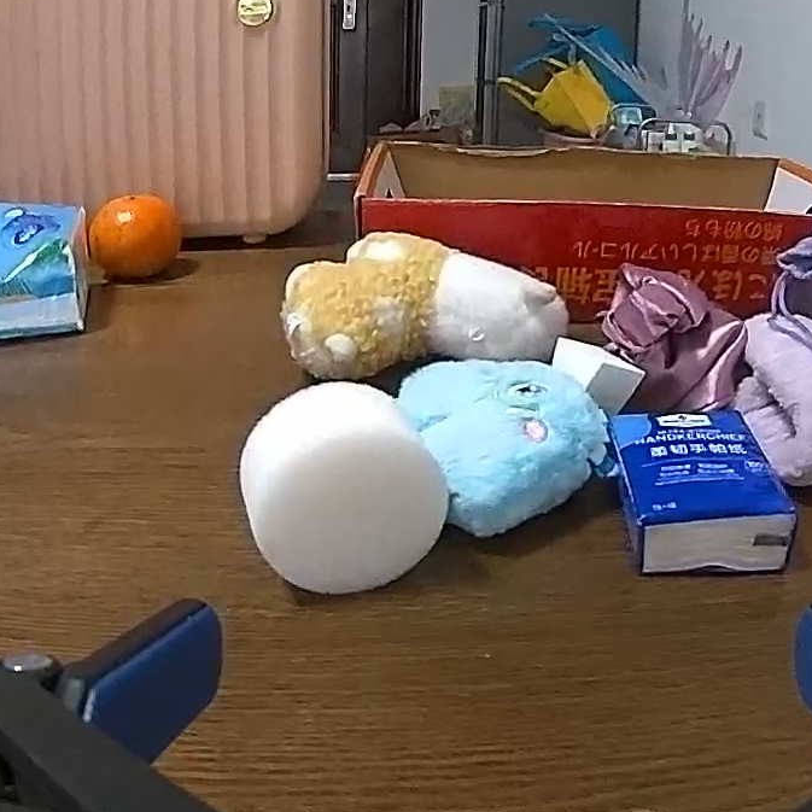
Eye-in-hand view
Someone ordered these by distance from the lens, farthest first: the white foam puck, then the yellow plush. Is that wrong or correct?
A: wrong B: correct
Answer:
A
Which way does the blue tissue pack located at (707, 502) slide in the picture if it's pulled toward the white foam puck, right or left?
A: right B: left
Answer:
B
If the red cardboard box located at (566, 218) were pushed to the left in the image, would it end up nearer the photo's centre?
A: no B: yes
Answer:
B
A list sorted from nearest to farthest from the camera puts the yellow plush before the blue tissue pack. Is that order wrong or correct?
A: wrong B: correct
Answer:
A
Is pulling the white foam puck to the right in the photo a way to move it away from the blue tissue pack?
A: no B: yes
Answer:
A
Rotate the picture 90 degrees clockwise: which edge, bottom or top, is the red cardboard box located at (566, 218) now closer to?
A: bottom B: top
Answer:
A
